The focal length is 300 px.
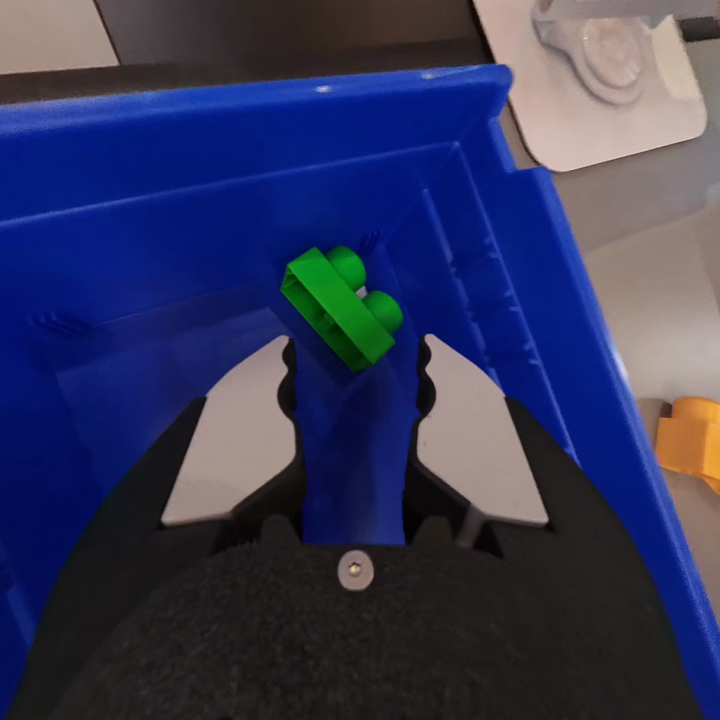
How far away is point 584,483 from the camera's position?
6.7 cm

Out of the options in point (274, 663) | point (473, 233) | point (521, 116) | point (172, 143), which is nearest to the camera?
point (274, 663)

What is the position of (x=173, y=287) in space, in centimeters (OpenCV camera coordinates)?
(-9.0, -3.5, 14.6)

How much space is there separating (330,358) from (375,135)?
10.9 centimetres

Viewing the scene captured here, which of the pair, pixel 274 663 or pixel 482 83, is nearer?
pixel 274 663

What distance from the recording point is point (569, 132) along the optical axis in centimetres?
24.2

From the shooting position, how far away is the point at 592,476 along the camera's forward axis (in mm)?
118

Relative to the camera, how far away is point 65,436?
0.136 metres

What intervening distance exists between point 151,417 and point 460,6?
354 mm

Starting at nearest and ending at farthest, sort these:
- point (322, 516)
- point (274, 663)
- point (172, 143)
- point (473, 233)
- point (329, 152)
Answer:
1. point (274, 663)
2. point (172, 143)
3. point (329, 152)
4. point (473, 233)
5. point (322, 516)

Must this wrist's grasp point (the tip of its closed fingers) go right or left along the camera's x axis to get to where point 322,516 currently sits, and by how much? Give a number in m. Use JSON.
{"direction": "left", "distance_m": 0.020}

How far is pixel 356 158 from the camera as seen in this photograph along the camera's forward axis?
108mm

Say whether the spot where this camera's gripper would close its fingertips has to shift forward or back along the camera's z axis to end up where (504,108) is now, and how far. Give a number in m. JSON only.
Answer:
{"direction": "forward", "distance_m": 0.088}

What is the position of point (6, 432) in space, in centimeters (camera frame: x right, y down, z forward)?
(-12.8, 2.6, 10.9)

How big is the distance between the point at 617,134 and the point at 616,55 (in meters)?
0.063

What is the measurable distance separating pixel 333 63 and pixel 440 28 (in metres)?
0.094

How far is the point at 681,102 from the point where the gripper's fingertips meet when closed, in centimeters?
40.5

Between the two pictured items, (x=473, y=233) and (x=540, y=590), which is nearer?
(x=540, y=590)

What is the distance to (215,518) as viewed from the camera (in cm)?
6.0

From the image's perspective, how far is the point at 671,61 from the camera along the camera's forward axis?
0.283m

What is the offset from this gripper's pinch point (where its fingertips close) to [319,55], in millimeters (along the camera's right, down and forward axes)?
(-25, -187, 51)

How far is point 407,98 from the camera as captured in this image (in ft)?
0.301

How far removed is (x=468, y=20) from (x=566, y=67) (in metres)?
0.090

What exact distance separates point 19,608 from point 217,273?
13.6 cm

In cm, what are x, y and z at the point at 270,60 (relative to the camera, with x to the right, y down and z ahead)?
(-5.5, -18.4, 18.6)

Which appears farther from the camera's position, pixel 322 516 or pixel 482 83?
pixel 322 516

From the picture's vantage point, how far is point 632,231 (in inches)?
10.14
